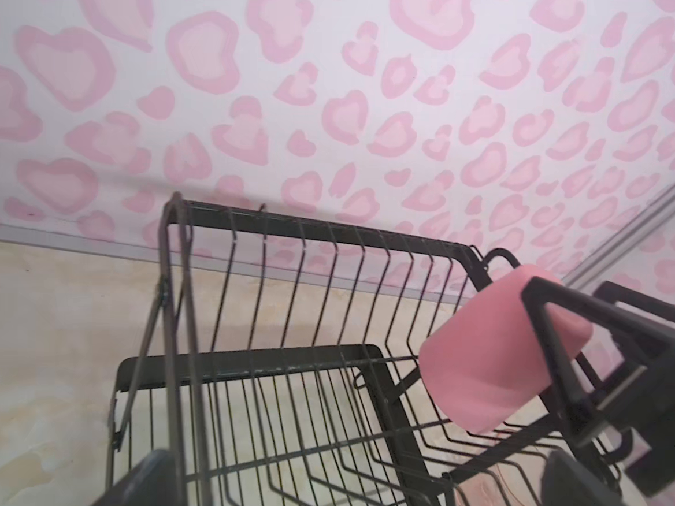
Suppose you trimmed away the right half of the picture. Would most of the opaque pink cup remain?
No.

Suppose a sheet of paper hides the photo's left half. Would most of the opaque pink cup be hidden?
No.

